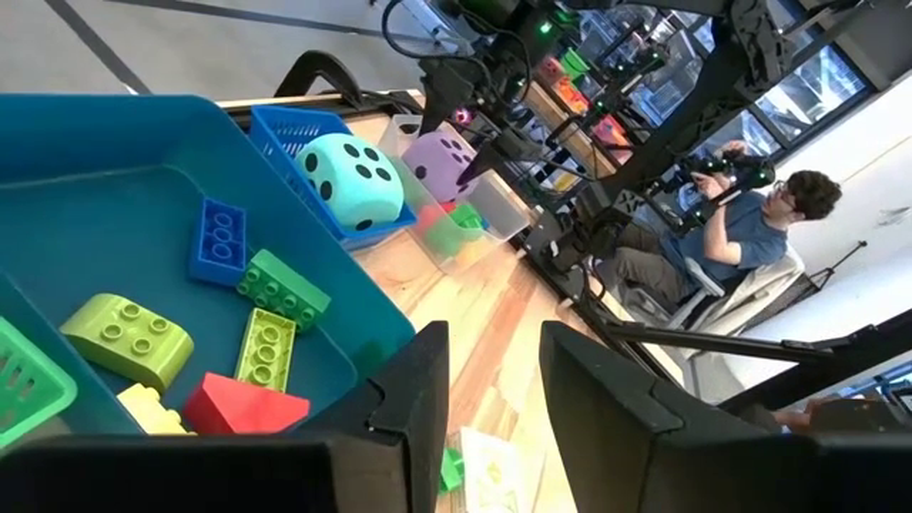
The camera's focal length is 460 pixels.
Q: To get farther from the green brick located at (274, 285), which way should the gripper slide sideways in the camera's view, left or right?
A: Right.
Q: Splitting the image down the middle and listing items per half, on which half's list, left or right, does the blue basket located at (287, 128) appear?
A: Left.
